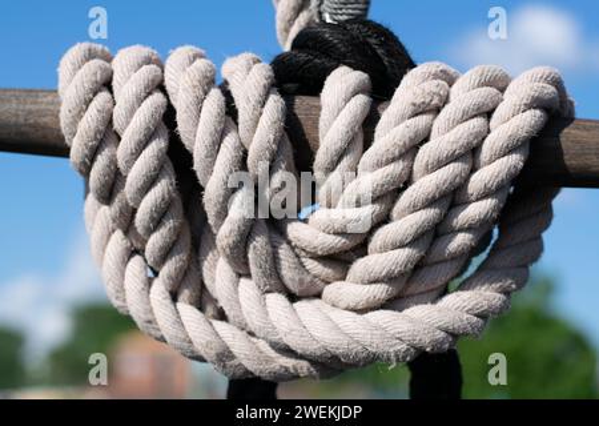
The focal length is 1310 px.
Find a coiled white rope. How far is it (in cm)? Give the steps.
Position in the image: (318, 256)
Edges: (91, 192), (550, 220)
Apparent size = √((550 − 91)² + (220 − 192)²) = 460 px
True size ≈ 24.0 cm
Depth = focal length × true size ÷ apparent size = 1310 × 24.0 ÷ 460 = 68.3 cm
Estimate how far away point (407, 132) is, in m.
0.67
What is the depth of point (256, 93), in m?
0.68
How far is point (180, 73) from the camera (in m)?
0.69
